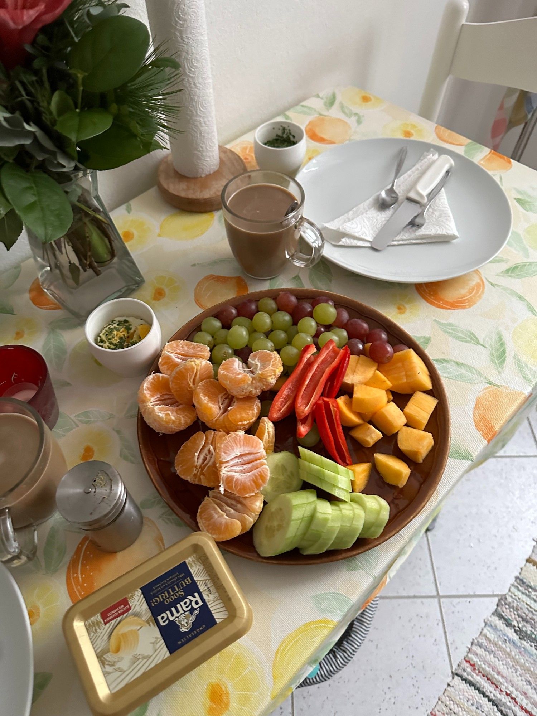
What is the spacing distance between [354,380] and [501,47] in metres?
0.93

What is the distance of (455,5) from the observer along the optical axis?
111cm

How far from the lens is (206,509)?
60cm

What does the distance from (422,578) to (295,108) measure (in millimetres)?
1263

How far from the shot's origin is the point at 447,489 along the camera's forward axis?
2.22ft

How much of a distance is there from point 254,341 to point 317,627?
0.40 meters

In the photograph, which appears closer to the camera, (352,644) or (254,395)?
(254,395)

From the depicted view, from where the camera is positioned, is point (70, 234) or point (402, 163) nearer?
point (70, 234)

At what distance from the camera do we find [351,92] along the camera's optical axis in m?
1.25

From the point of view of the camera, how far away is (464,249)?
898 mm

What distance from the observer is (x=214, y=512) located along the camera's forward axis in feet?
1.95

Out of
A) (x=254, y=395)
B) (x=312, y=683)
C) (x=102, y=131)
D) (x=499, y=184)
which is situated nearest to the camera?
(x=102, y=131)

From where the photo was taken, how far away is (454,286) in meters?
0.89

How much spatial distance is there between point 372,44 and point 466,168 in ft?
1.93

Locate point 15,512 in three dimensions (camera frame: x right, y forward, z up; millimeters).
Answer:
(-297, 583, -181)

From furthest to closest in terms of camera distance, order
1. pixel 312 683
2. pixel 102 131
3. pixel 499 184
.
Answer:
pixel 312 683, pixel 499 184, pixel 102 131

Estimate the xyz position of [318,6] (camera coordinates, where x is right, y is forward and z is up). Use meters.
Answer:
(0.11, 1.13, 0.80)

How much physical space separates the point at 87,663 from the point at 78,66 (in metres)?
0.63

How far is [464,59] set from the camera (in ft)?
3.90

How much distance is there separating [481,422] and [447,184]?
20.8 inches

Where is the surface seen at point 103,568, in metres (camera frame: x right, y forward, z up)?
(-0.20, 0.61, -0.26)

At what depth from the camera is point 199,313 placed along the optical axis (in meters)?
0.83

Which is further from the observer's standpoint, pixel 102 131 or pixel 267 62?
pixel 267 62
